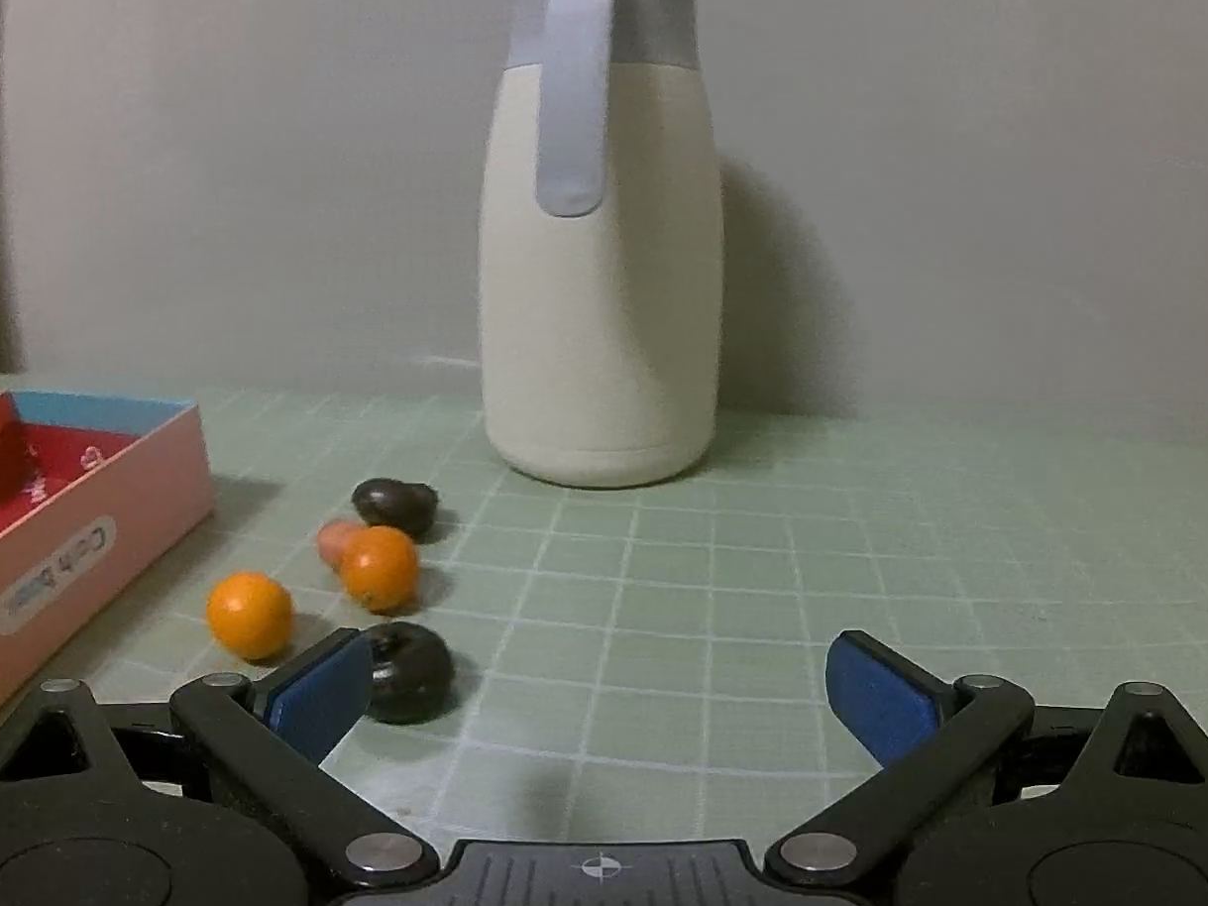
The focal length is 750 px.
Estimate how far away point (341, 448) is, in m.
0.428
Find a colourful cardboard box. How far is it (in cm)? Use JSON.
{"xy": [54, 528], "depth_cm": 23.1}
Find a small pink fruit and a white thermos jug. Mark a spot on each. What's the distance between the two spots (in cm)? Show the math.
Small pink fruit: pixel (335, 537), depth: about 29.3 cm
White thermos jug: pixel (600, 193), depth: about 27.6 cm
Difference in the image plane: about 17.4 cm
Depth difference = 29.3 - 27.6 = 1.7 cm
Distance = sqrt(difference in the image plane^2 + depth difference^2) = sqrt(17.4^2 + 1.7^2) = 17.5 cm
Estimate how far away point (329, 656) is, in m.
0.115
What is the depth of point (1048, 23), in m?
0.368
